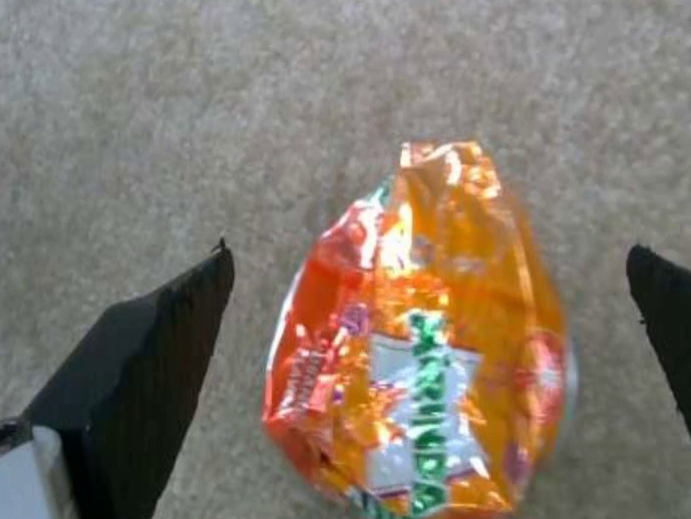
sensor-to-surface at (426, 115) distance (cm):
21
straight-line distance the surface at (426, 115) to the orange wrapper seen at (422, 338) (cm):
9
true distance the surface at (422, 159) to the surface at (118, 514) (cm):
11
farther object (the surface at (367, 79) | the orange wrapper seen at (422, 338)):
surface at (367, 79)
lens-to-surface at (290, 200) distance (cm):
21
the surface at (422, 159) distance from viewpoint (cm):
15
